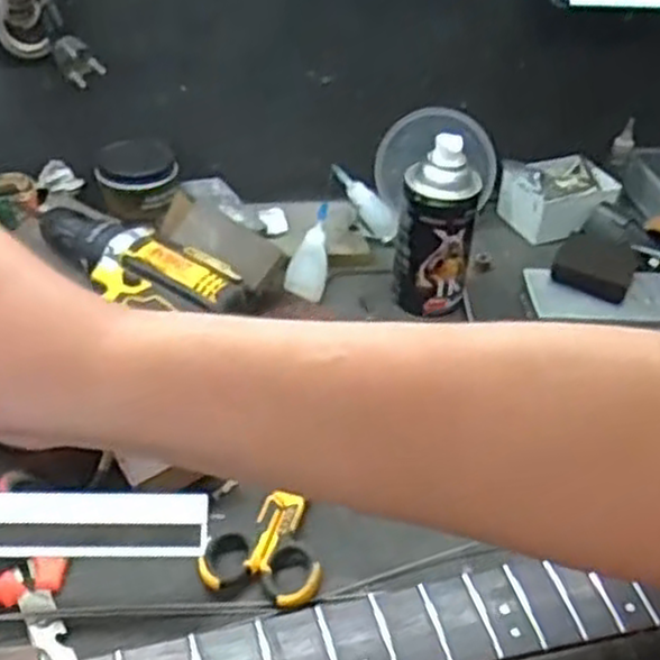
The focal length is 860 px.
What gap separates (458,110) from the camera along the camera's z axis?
2.841 feet

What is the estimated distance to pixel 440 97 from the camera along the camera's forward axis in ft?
2.825

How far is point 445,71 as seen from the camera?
850 millimetres

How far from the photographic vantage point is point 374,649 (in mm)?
435

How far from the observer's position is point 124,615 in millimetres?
512

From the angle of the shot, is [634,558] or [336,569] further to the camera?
[336,569]

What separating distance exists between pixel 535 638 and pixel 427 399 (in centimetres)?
22.1

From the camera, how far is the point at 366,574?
0.545m

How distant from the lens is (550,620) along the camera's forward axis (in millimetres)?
457

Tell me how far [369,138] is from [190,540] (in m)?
0.501

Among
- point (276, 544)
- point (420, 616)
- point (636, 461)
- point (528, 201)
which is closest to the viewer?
point (636, 461)

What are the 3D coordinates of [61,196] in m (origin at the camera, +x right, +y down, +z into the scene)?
(-0.244, -0.121, 0.800)

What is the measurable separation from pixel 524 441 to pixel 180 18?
59.9 centimetres

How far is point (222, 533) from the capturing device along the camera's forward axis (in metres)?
0.544

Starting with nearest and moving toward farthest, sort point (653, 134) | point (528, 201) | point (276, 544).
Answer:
point (276, 544), point (528, 201), point (653, 134)

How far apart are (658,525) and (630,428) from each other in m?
0.037

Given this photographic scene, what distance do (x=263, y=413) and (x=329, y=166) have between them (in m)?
0.615

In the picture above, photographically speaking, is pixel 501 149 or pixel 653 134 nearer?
pixel 501 149

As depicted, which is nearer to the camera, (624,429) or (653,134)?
(624,429)

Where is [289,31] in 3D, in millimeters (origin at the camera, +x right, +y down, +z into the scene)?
(-37, -271, 797)

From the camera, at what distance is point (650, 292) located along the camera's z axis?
766 millimetres

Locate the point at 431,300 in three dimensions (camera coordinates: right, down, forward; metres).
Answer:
(0.089, -0.026, 0.752)

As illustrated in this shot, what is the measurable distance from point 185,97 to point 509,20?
32.0 cm
